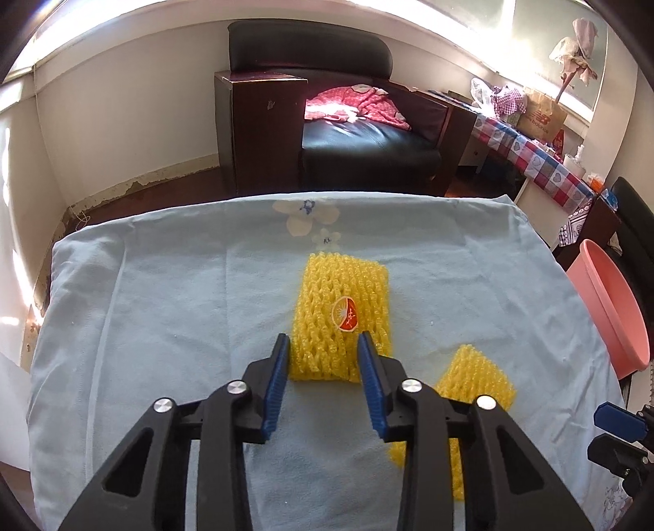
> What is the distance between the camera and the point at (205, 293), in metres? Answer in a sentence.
The point at (205, 293) is at a depth of 0.145 m.
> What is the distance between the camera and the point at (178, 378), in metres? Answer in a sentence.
The point at (178, 378) is at a depth of 0.110 m.
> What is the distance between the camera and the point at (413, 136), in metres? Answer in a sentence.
The point at (413, 136) is at a depth of 0.809 m.
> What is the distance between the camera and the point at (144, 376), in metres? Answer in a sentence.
The point at (144, 376) is at a depth of 0.105 m.
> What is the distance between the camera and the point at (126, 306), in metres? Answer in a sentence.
The point at (126, 306) is at a depth of 0.127 m.
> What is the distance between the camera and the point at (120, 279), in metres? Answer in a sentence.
The point at (120, 279) is at a depth of 0.137 m.
